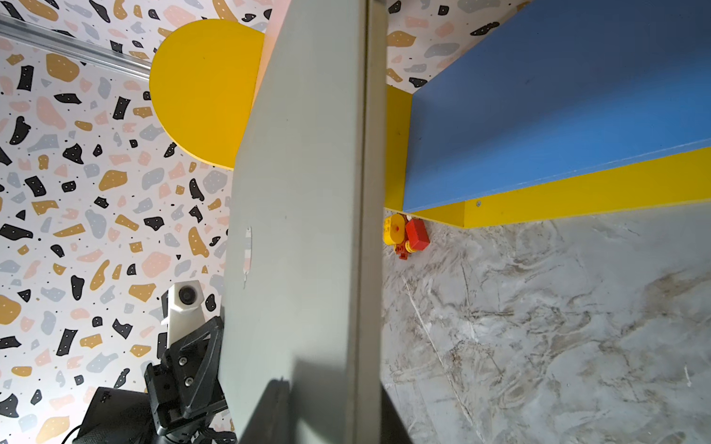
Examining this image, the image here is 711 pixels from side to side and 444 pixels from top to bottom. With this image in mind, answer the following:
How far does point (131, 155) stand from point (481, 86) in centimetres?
74.8

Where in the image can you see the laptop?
(306, 177)

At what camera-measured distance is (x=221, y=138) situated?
1.339 feet

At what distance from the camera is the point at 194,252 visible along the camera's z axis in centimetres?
75.5

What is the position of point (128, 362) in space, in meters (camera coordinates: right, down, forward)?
(-0.515, 0.297, 0.681)

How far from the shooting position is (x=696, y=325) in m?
0.330

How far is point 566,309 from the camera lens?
43.0cm

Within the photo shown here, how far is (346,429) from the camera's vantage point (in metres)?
0.066

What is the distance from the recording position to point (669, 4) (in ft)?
0.865

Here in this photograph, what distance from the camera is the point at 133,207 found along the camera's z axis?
0.703m

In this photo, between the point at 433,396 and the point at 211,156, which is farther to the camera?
the point at 433,396

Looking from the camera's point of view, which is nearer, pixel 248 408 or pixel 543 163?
pixel 248 408

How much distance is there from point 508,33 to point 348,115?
410 millimetres

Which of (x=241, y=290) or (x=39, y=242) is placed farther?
(x=39, y=242)

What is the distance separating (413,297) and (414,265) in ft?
0.207

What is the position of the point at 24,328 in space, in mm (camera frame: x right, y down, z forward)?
(-693, 209, 606)

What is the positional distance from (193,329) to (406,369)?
0.482 metres

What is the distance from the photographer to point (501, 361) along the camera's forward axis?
1.631 feet
